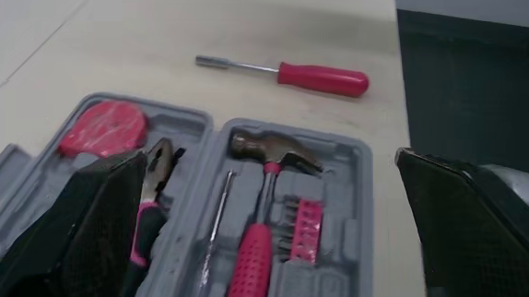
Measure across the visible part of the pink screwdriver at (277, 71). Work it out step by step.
True span ≈ 17.5 cm
Endpoints: (195, 59), (368, 86)
Apparent span = √((368 − 195)² + (86 − 59)²) = 175 px
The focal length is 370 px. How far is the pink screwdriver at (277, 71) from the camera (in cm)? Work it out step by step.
Depth = focal length × true span ÷ apparent span = 370 × 17.5 ÷ 175 = 37.0 cm
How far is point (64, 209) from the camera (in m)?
0.065
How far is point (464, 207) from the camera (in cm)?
7.2
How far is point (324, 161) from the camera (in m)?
0.296
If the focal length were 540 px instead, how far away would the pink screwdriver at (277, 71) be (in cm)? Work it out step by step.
Depth = focal length × true span ÷ apparent span = 540 × 17.5 ÷ 175 = 54.0 cm
